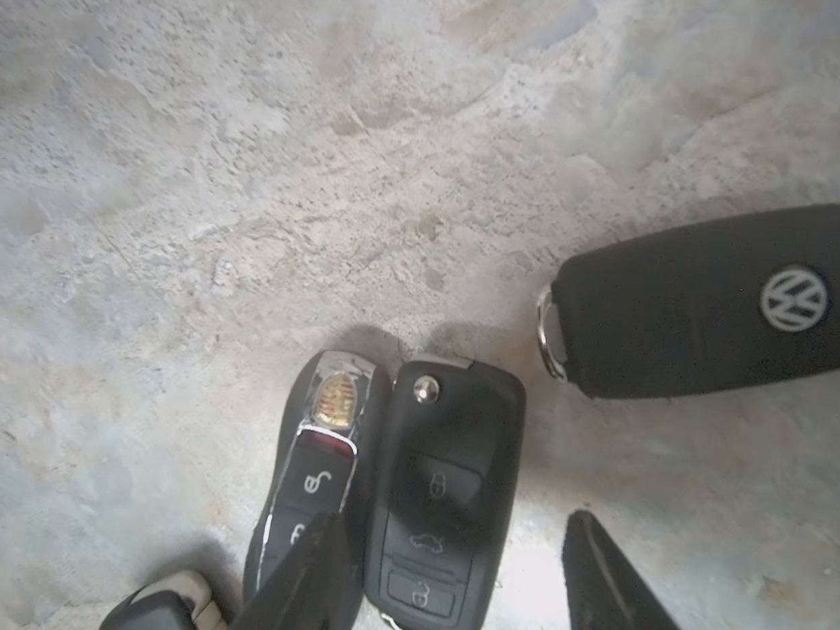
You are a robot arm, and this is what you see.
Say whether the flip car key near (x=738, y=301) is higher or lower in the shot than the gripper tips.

higher

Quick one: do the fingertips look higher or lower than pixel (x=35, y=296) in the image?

lower

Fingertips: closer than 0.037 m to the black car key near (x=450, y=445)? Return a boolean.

true

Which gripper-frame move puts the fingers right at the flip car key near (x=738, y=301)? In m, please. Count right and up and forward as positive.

0.059, 0.038, 0.020

